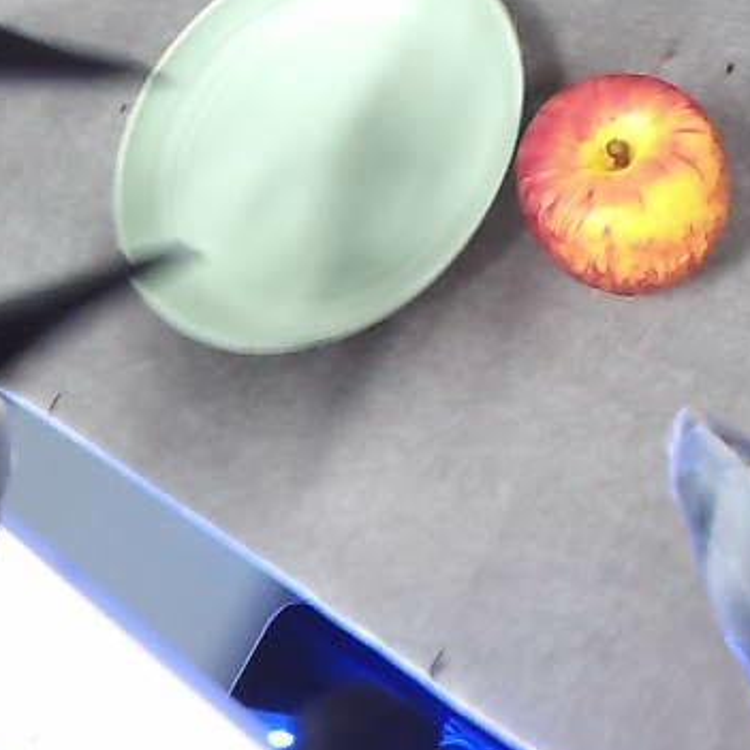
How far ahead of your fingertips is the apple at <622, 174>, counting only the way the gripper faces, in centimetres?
18.4
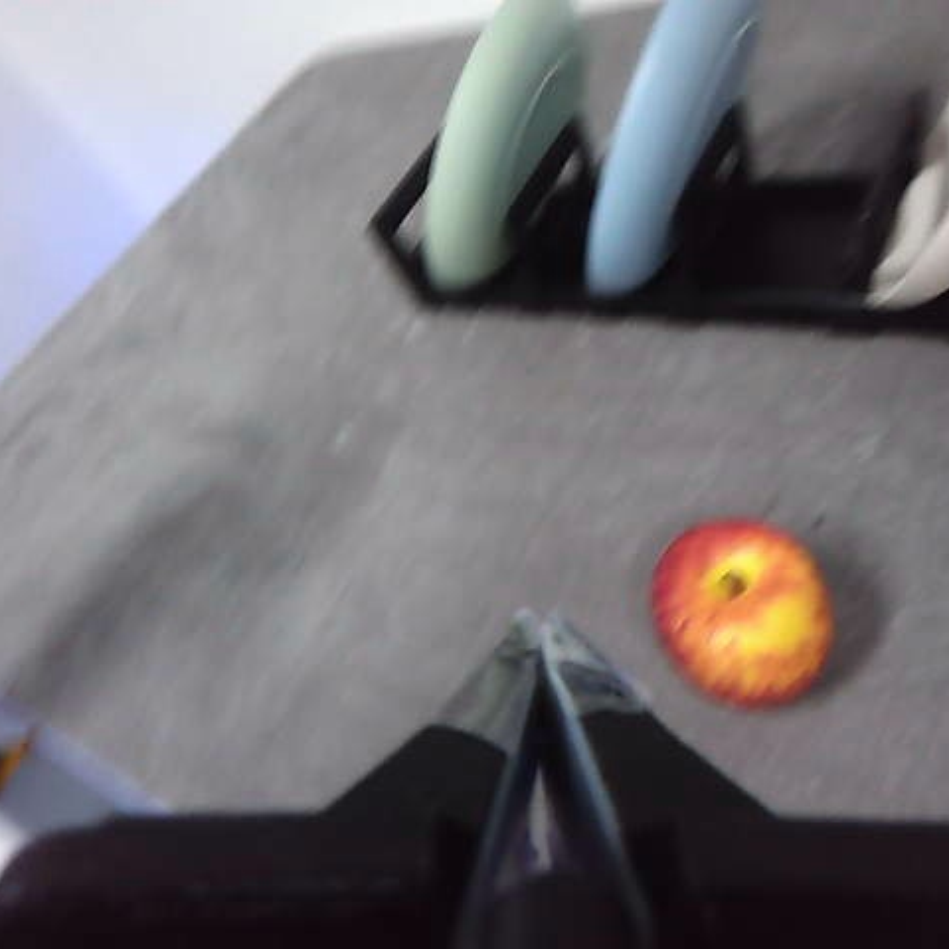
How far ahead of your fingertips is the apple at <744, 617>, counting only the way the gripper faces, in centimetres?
17.7
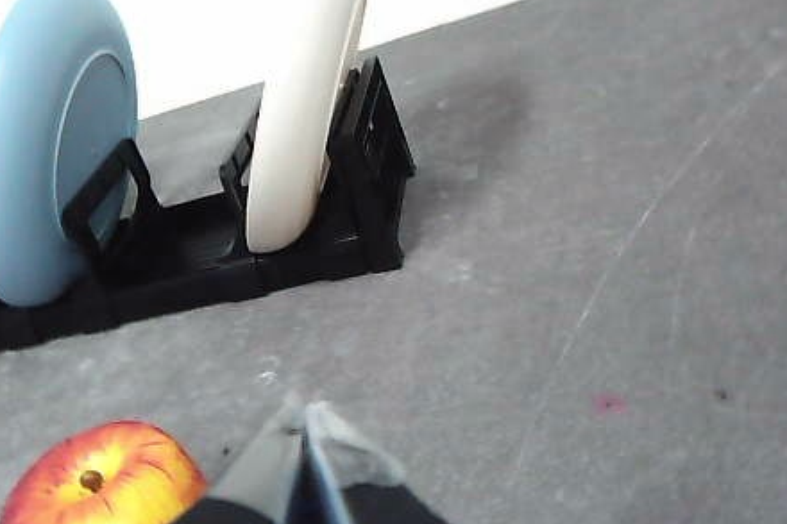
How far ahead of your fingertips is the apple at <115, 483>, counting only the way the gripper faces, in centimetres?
10.0
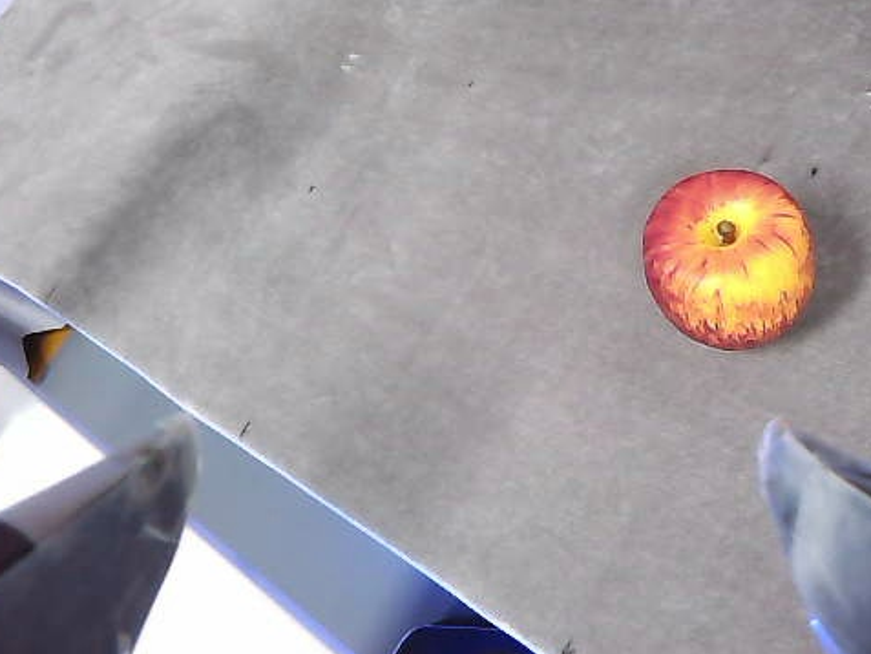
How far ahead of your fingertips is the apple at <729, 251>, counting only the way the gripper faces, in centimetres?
19.6
